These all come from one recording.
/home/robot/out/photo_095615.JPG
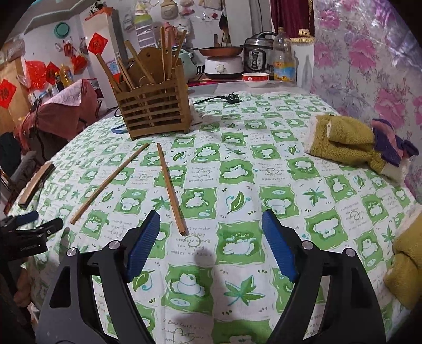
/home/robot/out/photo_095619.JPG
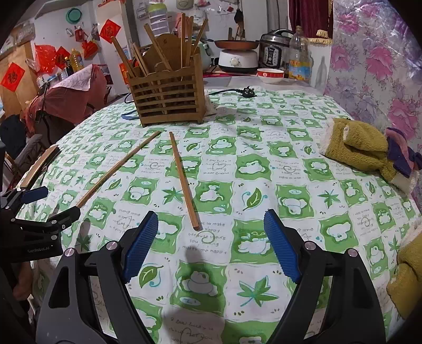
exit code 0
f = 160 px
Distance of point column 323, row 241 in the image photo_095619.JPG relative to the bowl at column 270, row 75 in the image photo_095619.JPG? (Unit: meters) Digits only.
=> 0.638
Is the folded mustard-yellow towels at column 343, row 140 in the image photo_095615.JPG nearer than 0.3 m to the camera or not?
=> Yes
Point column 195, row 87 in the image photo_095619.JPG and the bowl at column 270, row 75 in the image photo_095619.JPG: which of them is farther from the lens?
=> bowl at column 270, row 75 in the image photo_095619.JPG
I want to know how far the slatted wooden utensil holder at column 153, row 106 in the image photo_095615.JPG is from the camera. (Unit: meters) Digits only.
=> 0.296
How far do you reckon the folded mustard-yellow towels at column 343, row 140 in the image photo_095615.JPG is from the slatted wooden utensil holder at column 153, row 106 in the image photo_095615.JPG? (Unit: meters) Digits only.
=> 0.343
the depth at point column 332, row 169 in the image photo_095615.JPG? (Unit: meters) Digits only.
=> 0.188
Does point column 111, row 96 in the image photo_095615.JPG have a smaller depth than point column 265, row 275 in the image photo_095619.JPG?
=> No
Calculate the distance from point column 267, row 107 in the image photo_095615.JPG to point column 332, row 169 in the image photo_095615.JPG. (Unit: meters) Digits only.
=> 0.263
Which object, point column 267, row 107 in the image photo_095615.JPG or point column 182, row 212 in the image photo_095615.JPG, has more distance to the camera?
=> point column 267, row 107 in the image photo_095615.JPG
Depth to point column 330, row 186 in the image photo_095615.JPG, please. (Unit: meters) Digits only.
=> 0.166
